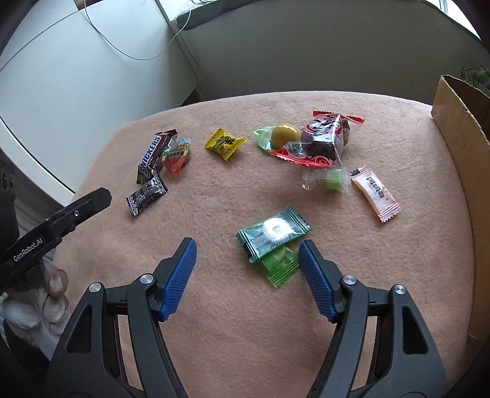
Query: How far from the camera would you say the green packet near x=269, y=234 is? (Unit: centimeters)
Result: Approximately 12.4 centimetres.
Query: Need the green packet near x=269, y=234's length. (Unit: centimeters)
Result: Approximately 4.4 centimetres.
